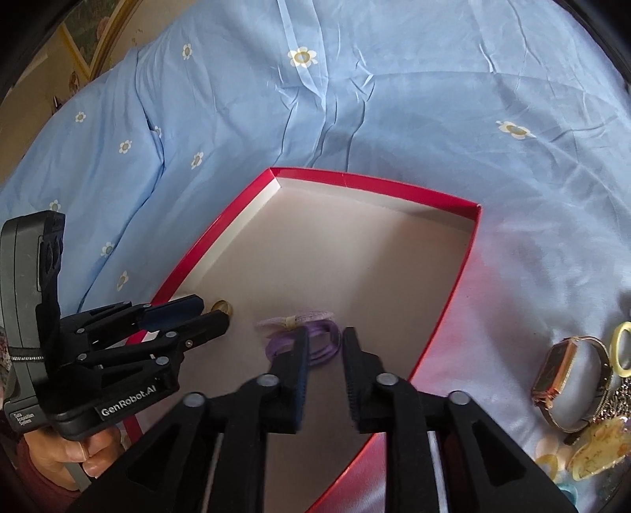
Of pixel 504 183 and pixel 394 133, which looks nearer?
pixel 504 183

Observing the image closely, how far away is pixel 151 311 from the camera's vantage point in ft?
0.481

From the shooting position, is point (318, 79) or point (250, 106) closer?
point (318, 79)

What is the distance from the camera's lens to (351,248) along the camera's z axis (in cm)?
17.8

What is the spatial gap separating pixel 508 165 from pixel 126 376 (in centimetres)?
30.3

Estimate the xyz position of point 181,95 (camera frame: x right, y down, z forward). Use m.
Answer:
(-0.351, -0.442, 0.414)

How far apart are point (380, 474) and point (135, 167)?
2.717 ft

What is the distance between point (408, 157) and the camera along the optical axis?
19.9cm

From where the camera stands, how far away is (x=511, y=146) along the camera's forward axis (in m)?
0.161

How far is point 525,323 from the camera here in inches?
3.97

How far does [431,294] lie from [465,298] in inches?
0.88

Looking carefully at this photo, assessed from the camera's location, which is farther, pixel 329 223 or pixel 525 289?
pixel 329 223

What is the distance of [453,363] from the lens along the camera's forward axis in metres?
0.110

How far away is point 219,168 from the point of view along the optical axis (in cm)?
39.7

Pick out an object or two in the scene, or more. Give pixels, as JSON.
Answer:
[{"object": "pale bow", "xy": [290, 322]}, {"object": "thin hard band", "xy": [568, 374]}, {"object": "pale yellow plastic ring", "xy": [622, 347]}]

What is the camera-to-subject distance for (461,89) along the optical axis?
213mm

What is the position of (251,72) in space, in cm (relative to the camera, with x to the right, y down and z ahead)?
(-12.8, -36.5, 32.1)

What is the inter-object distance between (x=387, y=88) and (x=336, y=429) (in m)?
0.390
